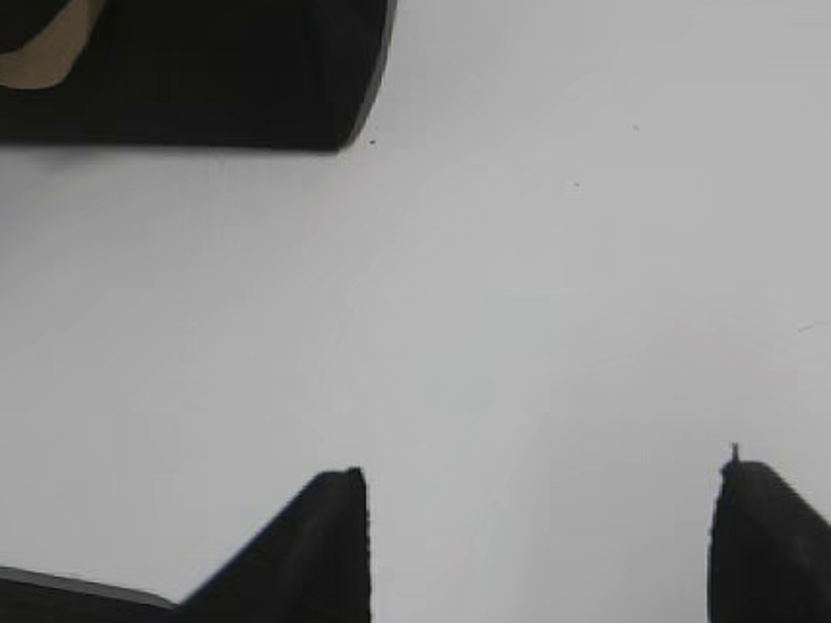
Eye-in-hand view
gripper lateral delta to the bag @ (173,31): 142 mm left
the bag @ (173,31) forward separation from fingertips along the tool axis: 304 mm
